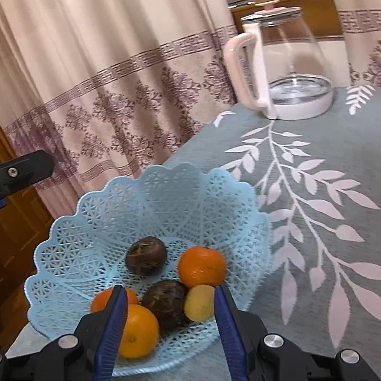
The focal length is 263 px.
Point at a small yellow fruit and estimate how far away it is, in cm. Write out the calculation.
Pixel: (198, 304)
Edge pixels: (198, 323), (199, 284)
Apparent size = √((199 − 198)² + (323 − 284)²) = 39 px
Real size ≈ 2.8 cm
Distance from the camera = focal length × real size / apparent size = 263 × 2.8 / 39 = 18.9 cm
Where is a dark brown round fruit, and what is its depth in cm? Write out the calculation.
Pixel: (165, 299)
Edge pixels: (155, 283), (184, 326)
Apparent size = √((184 − 155)² + (326 − 283)²) = 52 px
Real size ≈ 4.1 cm
Distance from the camera = focal length × real size / apparent size = 263 × 4.1 / 52 = 20.7 cm
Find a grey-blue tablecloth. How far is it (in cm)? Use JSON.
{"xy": [364, 284], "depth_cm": 15.9}
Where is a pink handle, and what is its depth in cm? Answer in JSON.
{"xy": [235, 62], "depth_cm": 33.0}
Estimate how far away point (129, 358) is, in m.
0.156
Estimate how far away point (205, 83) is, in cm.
61.6
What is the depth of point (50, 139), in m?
1.273
